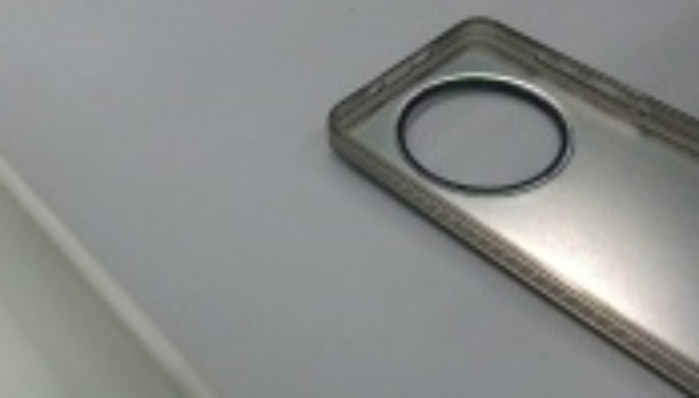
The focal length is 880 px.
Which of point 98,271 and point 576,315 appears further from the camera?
point 576,315

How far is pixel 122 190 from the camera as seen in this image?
0.275 meters

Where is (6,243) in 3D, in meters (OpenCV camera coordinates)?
(-0.072, 0.009, 0.178)

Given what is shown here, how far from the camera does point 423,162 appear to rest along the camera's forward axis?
0.281m

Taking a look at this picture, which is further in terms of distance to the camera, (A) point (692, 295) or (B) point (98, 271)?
(A) point (692, 295)

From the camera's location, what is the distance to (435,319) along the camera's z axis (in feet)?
0.774

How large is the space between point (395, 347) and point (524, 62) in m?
0.133

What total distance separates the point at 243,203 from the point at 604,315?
0.357ft

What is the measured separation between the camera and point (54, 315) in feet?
0.578

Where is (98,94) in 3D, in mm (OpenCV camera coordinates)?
(-93, -39, 314)

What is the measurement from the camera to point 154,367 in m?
0.118

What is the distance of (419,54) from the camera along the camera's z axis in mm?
318

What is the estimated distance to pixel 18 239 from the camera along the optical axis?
157 millimetres

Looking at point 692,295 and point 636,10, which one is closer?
point 692,295

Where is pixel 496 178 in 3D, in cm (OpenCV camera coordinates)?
(4.4, -0.7, 27.3)

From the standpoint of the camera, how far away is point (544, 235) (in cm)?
25.7

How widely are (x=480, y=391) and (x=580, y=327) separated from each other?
34mm

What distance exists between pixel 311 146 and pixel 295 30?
0.070 meters

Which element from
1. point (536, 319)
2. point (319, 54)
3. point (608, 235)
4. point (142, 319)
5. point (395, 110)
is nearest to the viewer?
point (142, 319)

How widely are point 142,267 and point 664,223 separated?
15.1 centimetres

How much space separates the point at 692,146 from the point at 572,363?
94 mm

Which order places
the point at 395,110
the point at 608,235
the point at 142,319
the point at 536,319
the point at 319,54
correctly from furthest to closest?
the point at 319,54 > the point at 395,110 > the point at 608,235 > the point at 536,319 > the point at 142,319

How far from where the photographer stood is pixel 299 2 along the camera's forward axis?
0.353 metres
